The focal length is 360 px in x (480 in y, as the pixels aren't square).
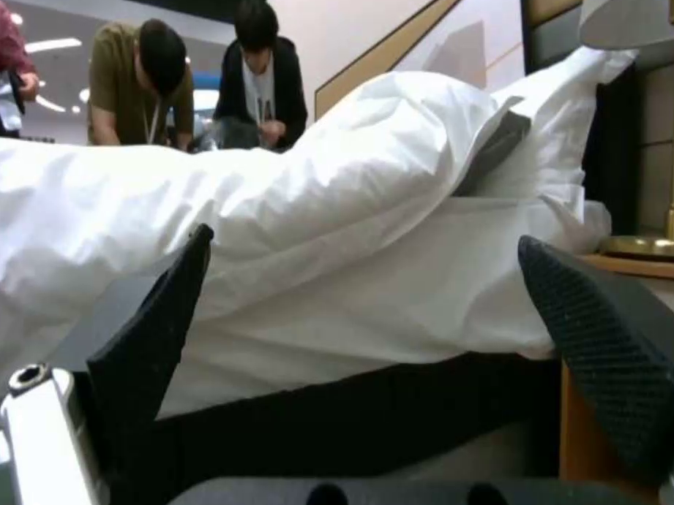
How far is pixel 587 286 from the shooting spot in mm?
89

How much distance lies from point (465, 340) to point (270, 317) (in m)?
0.273

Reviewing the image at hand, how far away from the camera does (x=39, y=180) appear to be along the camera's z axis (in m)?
0.323

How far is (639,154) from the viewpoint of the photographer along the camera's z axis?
744 millimetres

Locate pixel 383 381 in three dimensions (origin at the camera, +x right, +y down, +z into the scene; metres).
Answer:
(0.060, 0.125, 0.461)

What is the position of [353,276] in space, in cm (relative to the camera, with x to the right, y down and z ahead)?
(1.8, 2.0, 39.8)

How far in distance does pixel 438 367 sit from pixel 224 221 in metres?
0.337

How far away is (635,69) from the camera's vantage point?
0.741 metres

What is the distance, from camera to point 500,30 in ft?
2.882

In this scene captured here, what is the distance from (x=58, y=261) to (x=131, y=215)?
6.3 cm

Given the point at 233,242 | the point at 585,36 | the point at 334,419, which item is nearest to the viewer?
the point at 233,242

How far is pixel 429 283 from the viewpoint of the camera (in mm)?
455

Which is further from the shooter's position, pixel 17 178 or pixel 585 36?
pixel 585 36

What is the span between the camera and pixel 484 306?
0.506m

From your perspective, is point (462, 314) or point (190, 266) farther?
point (462, 314)

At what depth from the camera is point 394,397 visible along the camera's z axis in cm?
46.9

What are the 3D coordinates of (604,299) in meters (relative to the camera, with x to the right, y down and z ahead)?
(0.064, 0.008, 0.084)

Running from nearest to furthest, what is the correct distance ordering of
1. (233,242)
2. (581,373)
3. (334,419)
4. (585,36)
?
(581,373) → (233,242) → (334,419) → (585,36)

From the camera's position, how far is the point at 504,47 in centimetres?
87.4

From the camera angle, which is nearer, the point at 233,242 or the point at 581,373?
the point at 581,373

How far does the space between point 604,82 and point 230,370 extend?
2.670 ft

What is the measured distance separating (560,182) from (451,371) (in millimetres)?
368

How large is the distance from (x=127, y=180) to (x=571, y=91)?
2.567ft
